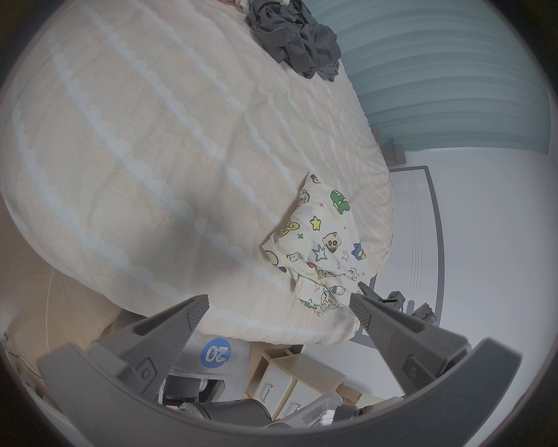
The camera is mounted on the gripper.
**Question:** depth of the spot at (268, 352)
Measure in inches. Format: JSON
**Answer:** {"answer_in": 30.8}

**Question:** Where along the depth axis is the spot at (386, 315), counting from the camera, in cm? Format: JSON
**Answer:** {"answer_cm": 5.8}

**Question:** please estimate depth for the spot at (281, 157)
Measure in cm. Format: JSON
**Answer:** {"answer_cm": 24.2}

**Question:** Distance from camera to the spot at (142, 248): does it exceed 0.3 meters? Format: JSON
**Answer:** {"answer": false}

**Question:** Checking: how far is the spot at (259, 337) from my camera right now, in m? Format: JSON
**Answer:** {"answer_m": 0.224}

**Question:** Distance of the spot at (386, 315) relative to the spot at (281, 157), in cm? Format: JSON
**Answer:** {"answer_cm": 24.7}

